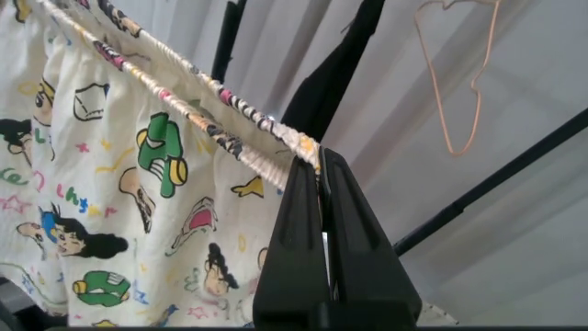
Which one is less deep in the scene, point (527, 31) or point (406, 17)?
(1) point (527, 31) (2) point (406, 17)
1
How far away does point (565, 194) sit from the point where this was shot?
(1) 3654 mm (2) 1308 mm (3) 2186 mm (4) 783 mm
4
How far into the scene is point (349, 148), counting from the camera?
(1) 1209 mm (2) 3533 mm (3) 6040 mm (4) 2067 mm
1
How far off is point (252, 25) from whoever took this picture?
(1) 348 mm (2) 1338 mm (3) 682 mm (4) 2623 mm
2
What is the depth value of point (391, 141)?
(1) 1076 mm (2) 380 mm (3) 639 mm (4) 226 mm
1
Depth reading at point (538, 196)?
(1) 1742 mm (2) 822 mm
2
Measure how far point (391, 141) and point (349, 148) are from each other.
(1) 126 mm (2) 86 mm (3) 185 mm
3
